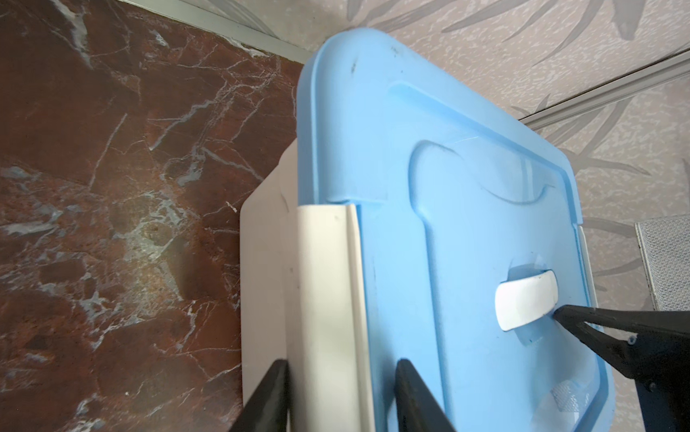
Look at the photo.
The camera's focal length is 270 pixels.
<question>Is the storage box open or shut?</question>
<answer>The storage box is shut, with its lid on top.</answer>
<question>Looking at this photo, what's the depth of the point at (650, 126)? A rough figure will do.</question>
<answer>Approx. 563 mm</answer>
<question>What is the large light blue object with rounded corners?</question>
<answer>It is the lid of a plastic storage box.</answer>
<question>Tell me how far into the scene the white side latch at (326, 299) sits, measured from the camera. A rough figure will do.</question>
<answer>Approx. 83 mm</answer>
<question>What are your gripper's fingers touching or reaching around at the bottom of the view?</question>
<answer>The white latch on the box's edge.</answer>
<question>If I'm looking through this camera, how far away is the point at (189, 191)? A rough figure will do.</question>
<answer>Approx. 224 mm</answer>
